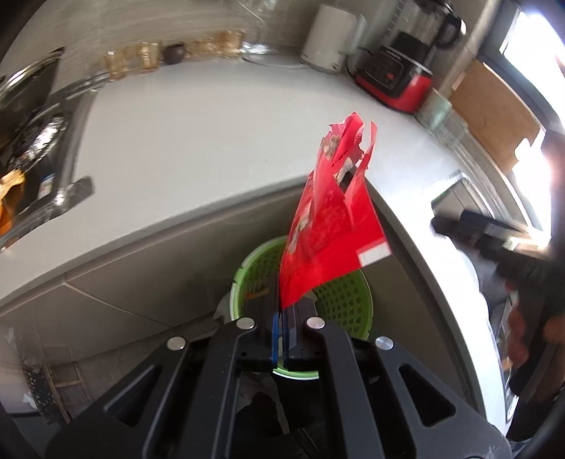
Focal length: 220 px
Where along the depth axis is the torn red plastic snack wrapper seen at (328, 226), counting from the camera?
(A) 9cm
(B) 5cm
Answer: A
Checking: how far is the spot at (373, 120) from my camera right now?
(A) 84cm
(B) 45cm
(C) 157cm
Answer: B
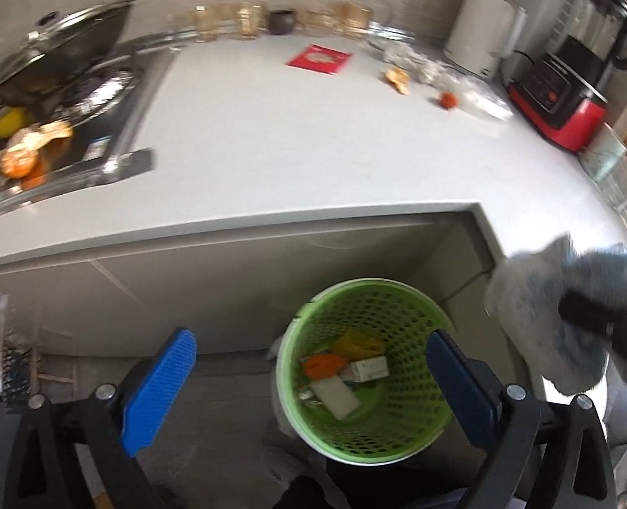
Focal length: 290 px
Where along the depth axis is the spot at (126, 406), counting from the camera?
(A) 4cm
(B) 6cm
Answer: B
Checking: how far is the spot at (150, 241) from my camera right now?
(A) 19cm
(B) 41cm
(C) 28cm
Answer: C
